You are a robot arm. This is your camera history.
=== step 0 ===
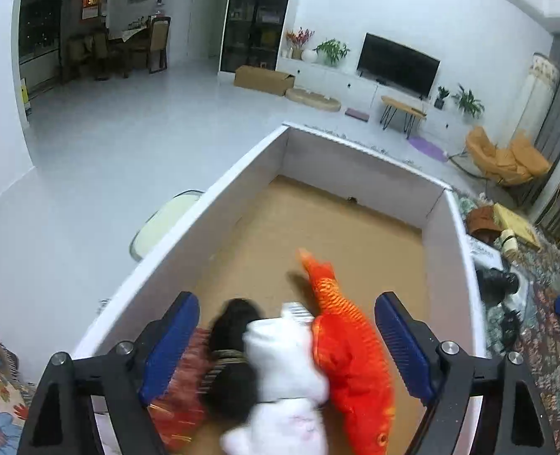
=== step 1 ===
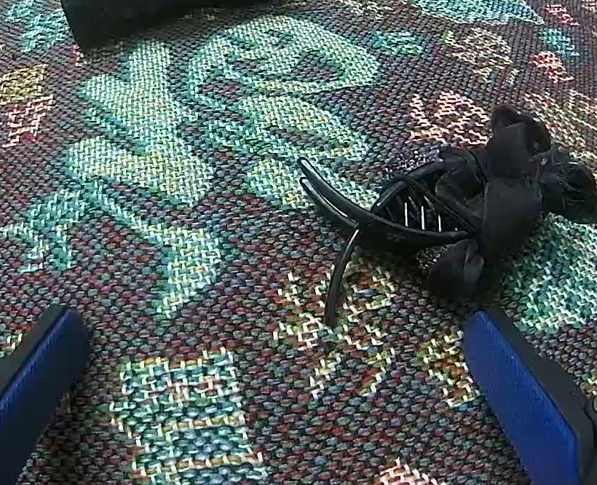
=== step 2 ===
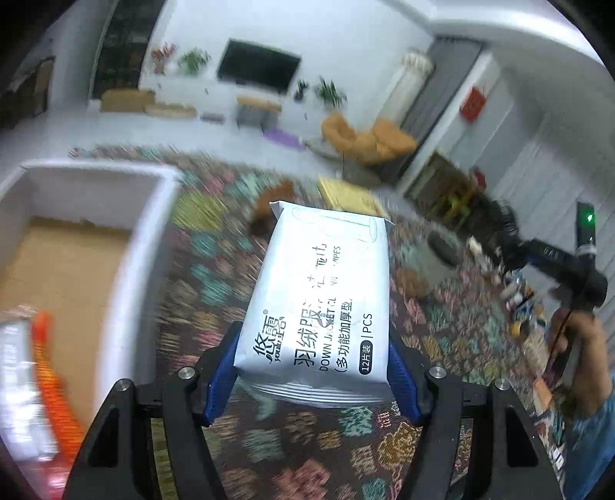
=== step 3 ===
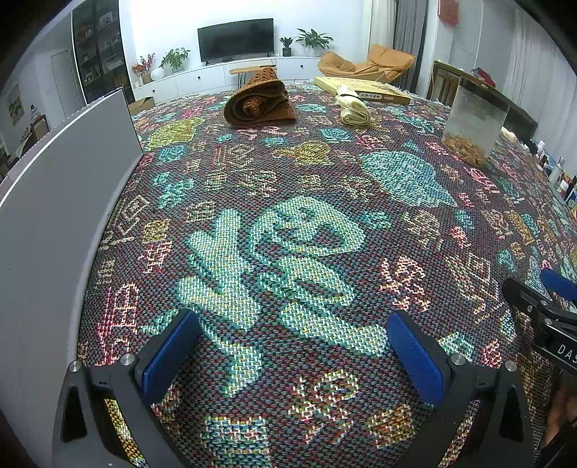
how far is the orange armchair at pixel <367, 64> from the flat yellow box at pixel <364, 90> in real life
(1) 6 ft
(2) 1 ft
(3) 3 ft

(1)

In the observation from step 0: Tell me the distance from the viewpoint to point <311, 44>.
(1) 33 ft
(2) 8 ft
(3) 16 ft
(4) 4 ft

(2)

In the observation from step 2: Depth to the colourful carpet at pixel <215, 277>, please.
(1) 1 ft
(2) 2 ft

(1)

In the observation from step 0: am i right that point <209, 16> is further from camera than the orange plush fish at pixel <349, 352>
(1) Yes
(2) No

(1)

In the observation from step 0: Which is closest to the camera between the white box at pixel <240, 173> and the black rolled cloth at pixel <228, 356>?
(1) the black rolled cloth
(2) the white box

(1)

